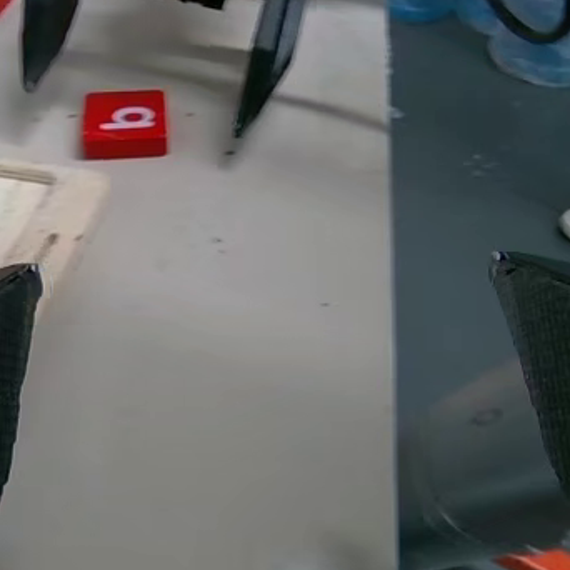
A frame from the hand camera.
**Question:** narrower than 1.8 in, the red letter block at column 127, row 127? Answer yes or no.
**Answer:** Yes.

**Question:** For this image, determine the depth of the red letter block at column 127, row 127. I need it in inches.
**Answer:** 9.1 in.

